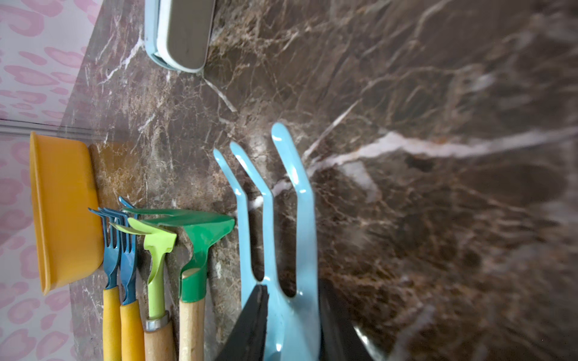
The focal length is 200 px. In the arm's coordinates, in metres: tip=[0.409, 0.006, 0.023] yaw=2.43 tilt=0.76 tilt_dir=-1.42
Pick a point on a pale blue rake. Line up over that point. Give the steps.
Pale blue rake: pixel (294, 321)
Where the gripper would land: (297, 298)
Error right in the image ≈ 0.002 m
Error up in the image ≈ -0.008 m
Image right, in the arm's axes = (cos(yaw), sin(yaw)) = (cos(2.43), sin(2.43)) = (-0.757, 0.653)
Image up, in the arm's axes = (-sin(yaw), cos(yaw)) = (-0.653, -0.757)
Move = error right * image right + error up * image up = 0.002 * (-0.757, 0.653) + (-0.008) * (-0.653, -0.757) = (0.004, 0.007) m
Goal = tip + move = (0.409, 0.006) + (0.004, 0.007) = (0.413, 0.013) m
Length of the move = sqrt(0.004^2 + 0.007^2) = 0.008 m
Lined up already (within 0.02 m)? 0.008 < 0.02, so yes
